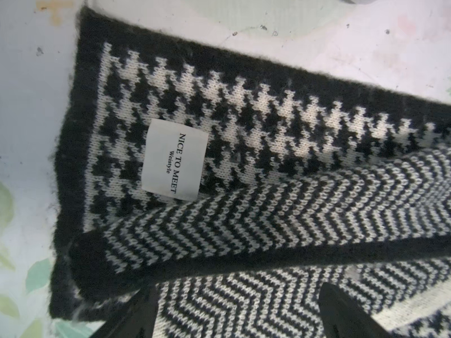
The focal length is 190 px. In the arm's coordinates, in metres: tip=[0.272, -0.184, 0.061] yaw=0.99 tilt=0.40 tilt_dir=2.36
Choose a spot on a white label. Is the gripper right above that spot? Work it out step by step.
White label: at (177, 143)
Spot straight below the gripper: (234, 253)
Offset right in the image ≈ -0.040 m
Offset up in the image ≈ 0.070 m
Image right, in the arm's axes = (cos(yaw), sin(yaw)) = (cos(0.99), sin(0.99)) = (0.549, 0.836)
Image up, in the arm's axes = (-sin(yaw), cos(yaw)) = (-0.836, 0.549)
Move = offset right × image right + offset up × image up = -0.040 × (0.549, 0.836) + 0.070 × (-0.836, 0.549) = (-0.080, 0.005) m
New position = tip + move = (0.272, -0.184) + (-0.080, 0.005) = (0.192, -0.179) m
Distance to move = √((-0.080)² + 0.005²) = 0.080 m
Lined up (within 0.02 m)? 0.080 ≥ 0.02, so no
